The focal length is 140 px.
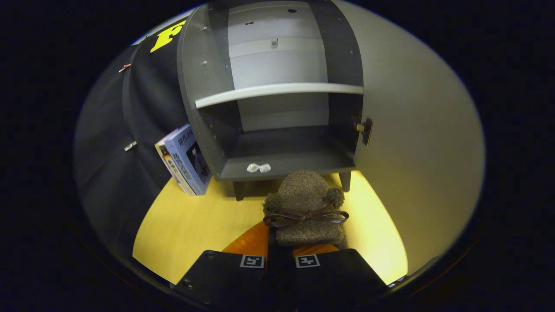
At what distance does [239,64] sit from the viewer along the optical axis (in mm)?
381

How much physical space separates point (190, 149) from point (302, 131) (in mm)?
410

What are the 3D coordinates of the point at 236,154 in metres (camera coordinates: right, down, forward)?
(-0.136, -0.025, 0.415)

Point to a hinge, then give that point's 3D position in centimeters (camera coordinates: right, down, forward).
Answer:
(365, 129), at (17.3, -7.6, 24.9)

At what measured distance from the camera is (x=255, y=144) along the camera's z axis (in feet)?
1.50

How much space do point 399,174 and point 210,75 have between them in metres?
0.46

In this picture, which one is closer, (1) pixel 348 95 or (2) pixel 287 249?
(2) pixel 287 249

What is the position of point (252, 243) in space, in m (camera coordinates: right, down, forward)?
(-0.021, 0.069, 0.087)

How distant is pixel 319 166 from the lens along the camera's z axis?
1.064 ft

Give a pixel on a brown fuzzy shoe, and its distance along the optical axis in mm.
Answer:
(305, 195), 138 mm

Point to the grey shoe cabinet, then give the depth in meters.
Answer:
(204, 86), 0.240 meters

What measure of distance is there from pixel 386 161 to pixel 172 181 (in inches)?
31.21

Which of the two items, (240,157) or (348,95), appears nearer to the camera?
(348,95)

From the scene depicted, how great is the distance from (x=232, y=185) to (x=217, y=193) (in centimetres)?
6.2

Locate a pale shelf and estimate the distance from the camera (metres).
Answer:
[277,89], 0.209 metres

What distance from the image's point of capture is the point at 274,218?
0.12 meters

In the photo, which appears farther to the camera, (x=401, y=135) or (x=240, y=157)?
(x=240, y=157)

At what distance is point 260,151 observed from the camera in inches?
16.44

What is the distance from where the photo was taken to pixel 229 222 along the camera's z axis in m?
0.34

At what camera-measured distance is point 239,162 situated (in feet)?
1.22

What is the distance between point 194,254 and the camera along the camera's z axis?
23.7 cm
